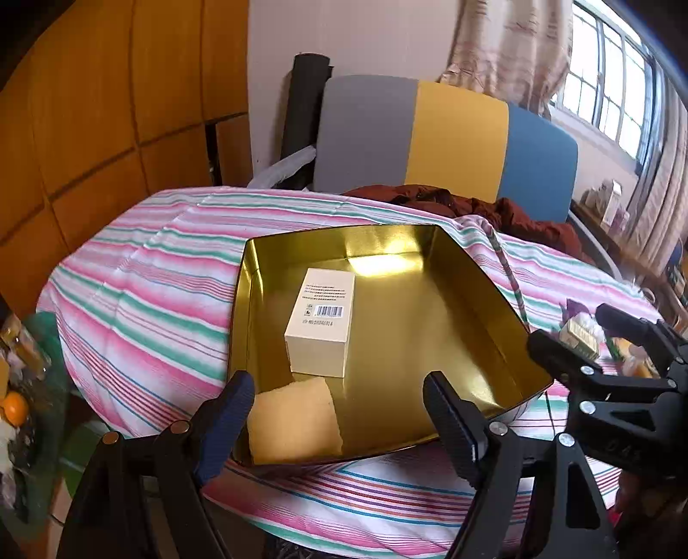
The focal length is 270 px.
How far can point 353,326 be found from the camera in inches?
11.38

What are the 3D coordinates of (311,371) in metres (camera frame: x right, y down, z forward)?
(-0.024, 0.064, 0.234)

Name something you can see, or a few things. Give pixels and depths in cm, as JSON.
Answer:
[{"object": "shallow rectangular gold metal tray", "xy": [465, 327], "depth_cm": 28.9}, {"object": "printed barcode", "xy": [330, 311], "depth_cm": 23.0}, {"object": "pale yellow rectangular sponge", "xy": [295, 424], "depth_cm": 16.8}]

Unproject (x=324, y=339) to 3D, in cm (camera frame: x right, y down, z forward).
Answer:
(-1.0, 3.0, 20.5)

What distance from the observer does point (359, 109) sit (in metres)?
0.844

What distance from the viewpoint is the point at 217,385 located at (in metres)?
0.230

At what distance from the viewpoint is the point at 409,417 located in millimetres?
213

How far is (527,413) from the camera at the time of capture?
0.203 meters

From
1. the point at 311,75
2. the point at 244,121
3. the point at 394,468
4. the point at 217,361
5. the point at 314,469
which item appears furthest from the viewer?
the point at 244,121

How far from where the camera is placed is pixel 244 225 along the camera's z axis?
454 mm

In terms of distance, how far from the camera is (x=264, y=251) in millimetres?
340

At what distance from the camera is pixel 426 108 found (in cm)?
77.1

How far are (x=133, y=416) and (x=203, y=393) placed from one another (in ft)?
0.295

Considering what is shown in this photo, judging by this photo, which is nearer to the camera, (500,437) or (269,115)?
(500,437)

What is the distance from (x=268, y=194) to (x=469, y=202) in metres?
0.723

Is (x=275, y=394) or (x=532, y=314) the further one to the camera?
(x=532, y=314)

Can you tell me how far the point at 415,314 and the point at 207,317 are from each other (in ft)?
0.818

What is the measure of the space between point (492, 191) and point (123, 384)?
3.870ft
